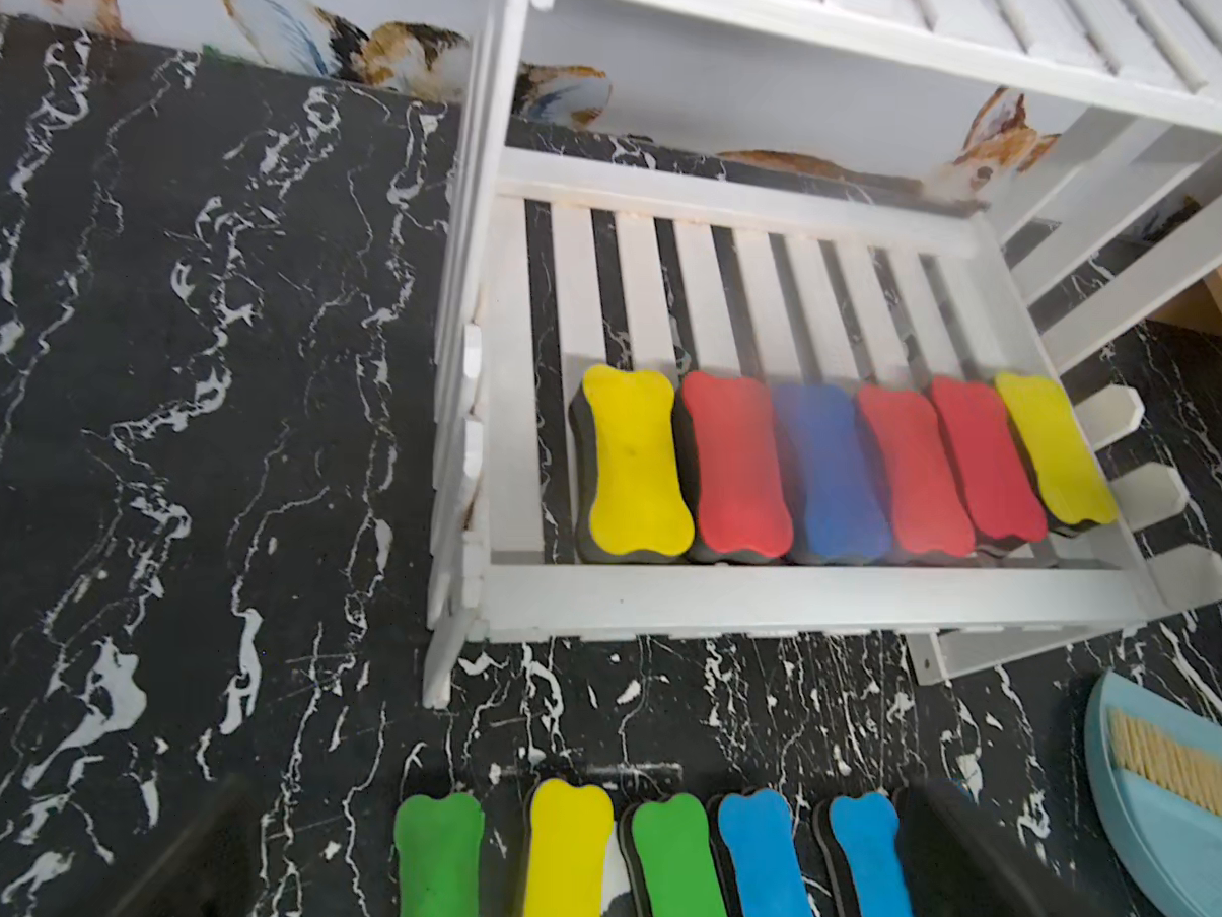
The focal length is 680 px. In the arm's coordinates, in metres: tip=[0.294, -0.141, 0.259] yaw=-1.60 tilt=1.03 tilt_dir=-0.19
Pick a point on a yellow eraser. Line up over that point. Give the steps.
Yellow eraser: pixel (573, 819)
Going straight down, the gripper lands at: (438, 850)
Offset right in the picture ≈ 0.059 m
Offset up in the picture ≈ 0.012 m
Picture right, in the arm's axes = (cos(yaw), sin(yaw)) = (cos(-1.60), sin(-1.60)) = (-0.029, -1.000)
Picture up, in the arm's axes = (-sin(yaw), cos(yaw)) = (1.000, -0.029)
Move = offset right * picture right + offset up * picture up = 0.059 * (-0.029, -1.000) + 0.012 * (1.000, -0.029) = (0.010, -0.059) m
Goal = tip + move = (0.294, -0.141) + (0.010, -0.059) = (0.304, -0.200) m
Distance to move = sqrt(0.010^2 + (-0.059)^2) = 0.060 m
Lined up before the move (within 0.02 m)? 0.060 >= 0.02, so no
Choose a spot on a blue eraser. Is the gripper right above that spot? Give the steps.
Blue eraser: pixel (837, 502)
Going straight down, the gripper lands at: (438, 850)
Offset right in the picture ≈ 0.123 m
Offset up in the picture ≈ 0.103 m
Picture right, in the arm's axes = (cos(yaw), sin(yaw)) = (cos(-1.60), sin(-1.60)) = (-0.029, -1.000)
Picture up, in the arm's axes = (-sin(yaw), cos(yaw)) = (1.000, -0.029)
Move = offset right * picture right + offset up * picture up = 0.123 * (-0.029, -1.000) + 0.103 * (1.000, -0.029) = (0.099, -0.126) m
Goal = tip + move = (0.294, -0.141) + (0.099, -0.126) = (0.393, -0.267) m
Distance to move = sqrt(0.099^2 + (-0.126)^2) = 0.160 m
Lined up (within 0.02 m)? 0.160 >= 0.02, so no
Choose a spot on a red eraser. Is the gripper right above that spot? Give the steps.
Red eraser: pixel (931, 523)
Going straight down, the gripper lands at: (438, 850)
Offset right in the picture ≈ 0.163 m
Offset up in the picture ≈ 0.100 m
Picture right, in the arm's axes = (cos(yaw), sin(yaw)) = (cos(-1.60), sin(-1.60)) = (-0.029, -1.000)
Picture up, in the arm's axes = (-sin(yaw), cos(yaw)) = (1.000, -0.029)
Move = offset right * picture right + offset up * picture up = 0.163 * (-0.029, -1.000) + 0.100 * (1.000, -0.029) = (0.095, -0.166) m
Goal = tip + move = (0.294, -0.141) + (0.095, -0.166) = (0.389, -0.307) m
Distance to move = sqrt(0.095^2 + (-0.166)^2) = 0.191 m
Lined up (within 0.02 m)? 0.191 >= 0.02, so no
